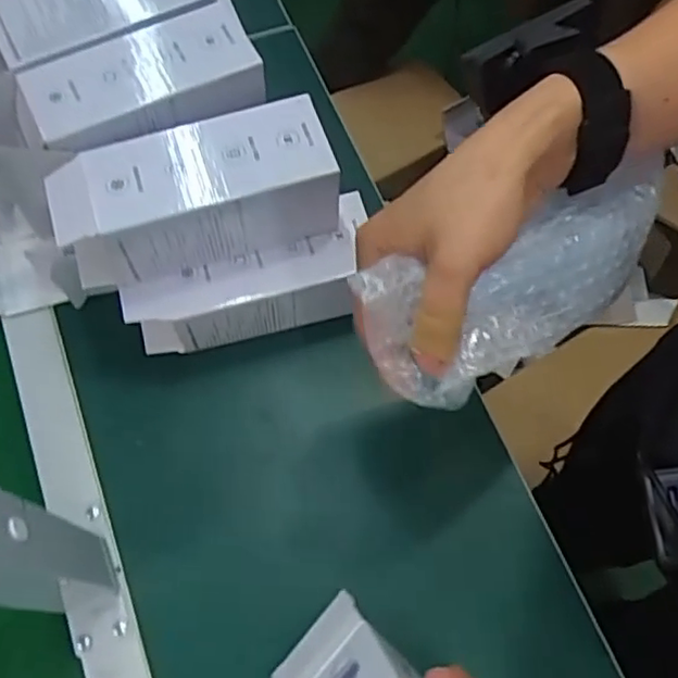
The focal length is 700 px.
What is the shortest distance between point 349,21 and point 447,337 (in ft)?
2.75

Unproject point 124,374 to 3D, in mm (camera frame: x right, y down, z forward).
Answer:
(-170, 28, 553)

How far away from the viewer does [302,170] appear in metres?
0.46

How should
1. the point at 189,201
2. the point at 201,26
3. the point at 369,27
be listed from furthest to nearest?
the point at 369,27, the point at 201,26, the point at 189,201

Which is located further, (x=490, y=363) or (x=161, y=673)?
(x=161, y=673)

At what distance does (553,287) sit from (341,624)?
23.0 centimetres

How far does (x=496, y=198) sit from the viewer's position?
0.31 meters

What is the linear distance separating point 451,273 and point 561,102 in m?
0.09

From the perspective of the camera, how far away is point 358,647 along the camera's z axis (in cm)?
36.7

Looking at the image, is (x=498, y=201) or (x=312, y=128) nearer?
(x=498, y=201)

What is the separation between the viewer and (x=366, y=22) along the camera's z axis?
1028mm

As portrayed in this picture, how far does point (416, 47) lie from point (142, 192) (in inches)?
57.98

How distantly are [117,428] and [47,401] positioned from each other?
5.8cm

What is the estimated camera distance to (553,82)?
0.33 meters

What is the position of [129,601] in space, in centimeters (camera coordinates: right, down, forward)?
(-14.7, 18.4, 48.7)

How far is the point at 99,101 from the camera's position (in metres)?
0.47

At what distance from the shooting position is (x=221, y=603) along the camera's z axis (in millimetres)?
506

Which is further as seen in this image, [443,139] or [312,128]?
[443,139]

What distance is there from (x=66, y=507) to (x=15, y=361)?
12.6cm

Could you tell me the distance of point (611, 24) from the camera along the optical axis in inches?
52.67

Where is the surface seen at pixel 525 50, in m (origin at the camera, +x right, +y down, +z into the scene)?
(0.092, -0.143, 0.345)

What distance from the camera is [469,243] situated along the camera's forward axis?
313 mm

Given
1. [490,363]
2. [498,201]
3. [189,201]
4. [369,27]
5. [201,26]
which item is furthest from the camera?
[369,27]
